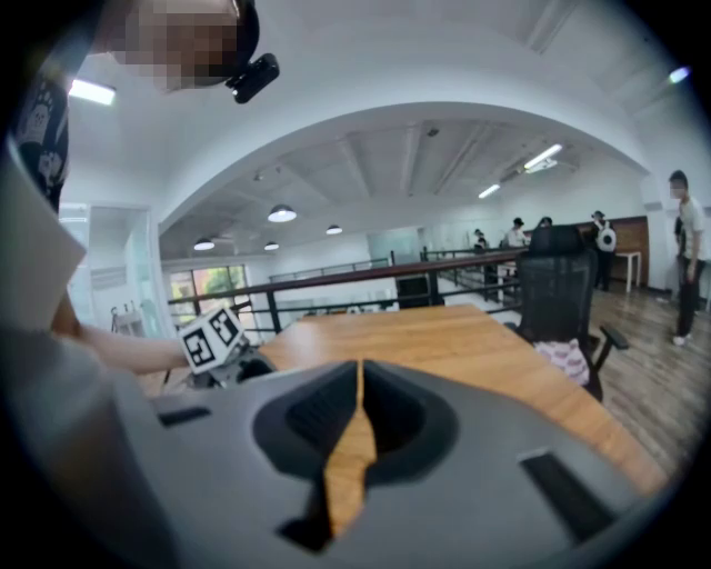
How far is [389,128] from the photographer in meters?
2.689

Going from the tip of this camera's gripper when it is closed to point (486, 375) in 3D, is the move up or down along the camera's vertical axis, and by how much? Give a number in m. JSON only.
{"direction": "down", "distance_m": 0.184}

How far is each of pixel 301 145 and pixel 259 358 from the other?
1.609m

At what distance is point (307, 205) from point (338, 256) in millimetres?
2256

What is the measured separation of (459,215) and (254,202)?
6.980m

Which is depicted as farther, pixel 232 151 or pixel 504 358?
pixel 232 151

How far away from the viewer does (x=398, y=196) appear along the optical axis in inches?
230.08

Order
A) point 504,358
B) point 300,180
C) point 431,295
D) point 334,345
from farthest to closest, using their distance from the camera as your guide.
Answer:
point 300,180
point 431,295
point 334,345
point 504,358

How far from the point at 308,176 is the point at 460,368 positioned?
16.401 feet

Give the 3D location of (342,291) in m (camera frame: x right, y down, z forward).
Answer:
(-0.678, 0.491, 6.363)

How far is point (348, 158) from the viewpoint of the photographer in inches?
137.82

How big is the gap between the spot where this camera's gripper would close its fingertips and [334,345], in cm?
54.6

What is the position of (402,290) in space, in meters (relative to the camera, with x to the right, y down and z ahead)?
(1.261, 0.348, 4.886)

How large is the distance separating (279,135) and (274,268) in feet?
21.897

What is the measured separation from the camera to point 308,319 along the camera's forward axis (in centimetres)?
93.9

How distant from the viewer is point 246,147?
109.0 centimetres

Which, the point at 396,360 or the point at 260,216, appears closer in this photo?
the point at 396,360

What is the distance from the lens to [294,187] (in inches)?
170.48

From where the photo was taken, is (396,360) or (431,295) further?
(431,295)

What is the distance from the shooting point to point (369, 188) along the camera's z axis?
5.404m

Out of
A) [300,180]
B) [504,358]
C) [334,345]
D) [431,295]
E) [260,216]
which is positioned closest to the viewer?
[504,358]

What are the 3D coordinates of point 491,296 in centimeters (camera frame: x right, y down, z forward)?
(221.1, 29.2, 239.4)

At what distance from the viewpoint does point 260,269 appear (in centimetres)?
664.6

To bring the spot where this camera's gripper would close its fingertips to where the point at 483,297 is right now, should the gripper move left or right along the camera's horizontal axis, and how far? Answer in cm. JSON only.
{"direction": "right", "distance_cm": 214.1}

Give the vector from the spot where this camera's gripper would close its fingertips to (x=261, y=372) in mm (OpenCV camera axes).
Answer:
(-183, 128, 163)

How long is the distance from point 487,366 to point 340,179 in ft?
17.464

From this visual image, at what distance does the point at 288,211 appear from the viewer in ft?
9.486
